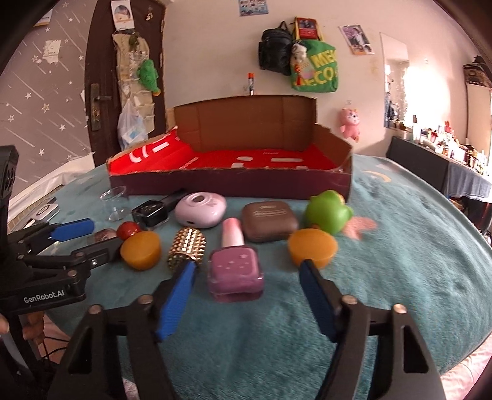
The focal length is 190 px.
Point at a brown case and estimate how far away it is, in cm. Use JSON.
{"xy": [269, 220], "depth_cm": 15.8}
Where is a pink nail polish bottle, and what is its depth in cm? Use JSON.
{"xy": [235, 268], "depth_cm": 11.4}
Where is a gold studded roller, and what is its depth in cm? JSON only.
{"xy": [186, 249], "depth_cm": 12.4}
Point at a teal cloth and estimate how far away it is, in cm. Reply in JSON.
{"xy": [400, 277], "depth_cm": 10.6}
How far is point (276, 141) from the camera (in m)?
0.426
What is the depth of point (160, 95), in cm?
112.3
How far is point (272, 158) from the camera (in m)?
0.388
